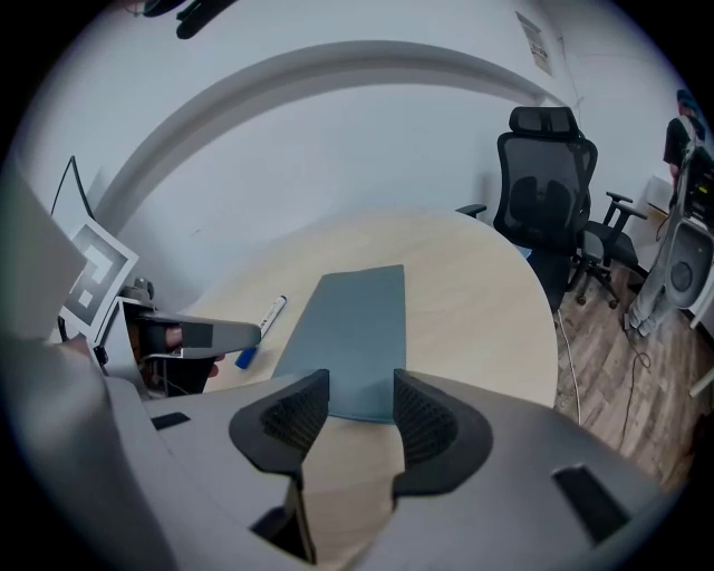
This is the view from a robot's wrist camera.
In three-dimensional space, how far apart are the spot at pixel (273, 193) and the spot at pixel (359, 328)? Approx. 94.1 centimeters
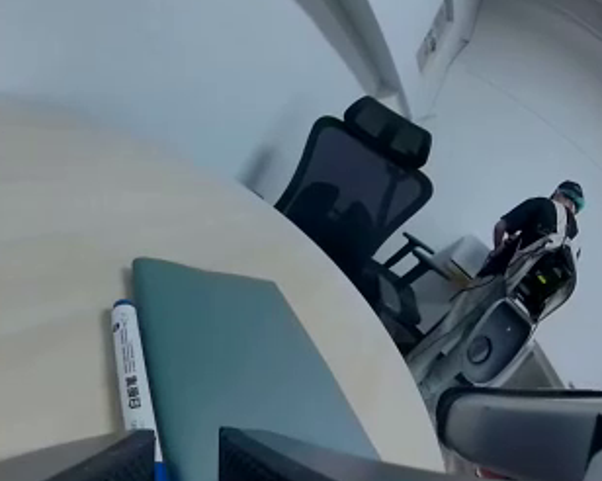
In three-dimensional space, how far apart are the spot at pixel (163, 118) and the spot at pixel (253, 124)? Approx. 52.3 centimeters
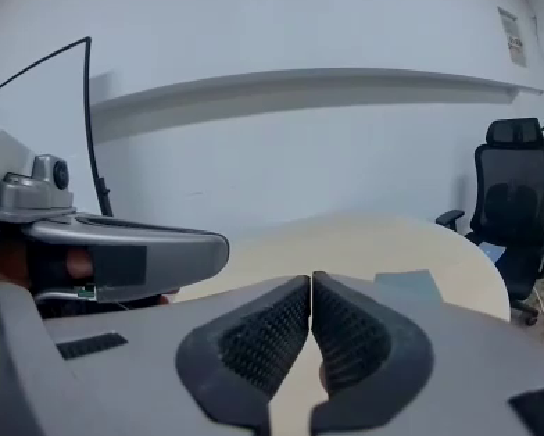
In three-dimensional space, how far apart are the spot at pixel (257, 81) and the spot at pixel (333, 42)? Approx. 50.8 centimeters
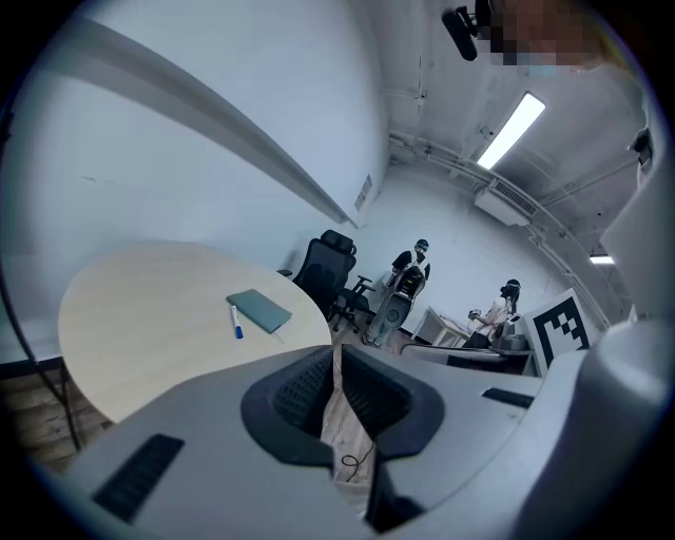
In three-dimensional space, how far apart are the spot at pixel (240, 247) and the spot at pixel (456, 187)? Approx. 414.5 centimeters
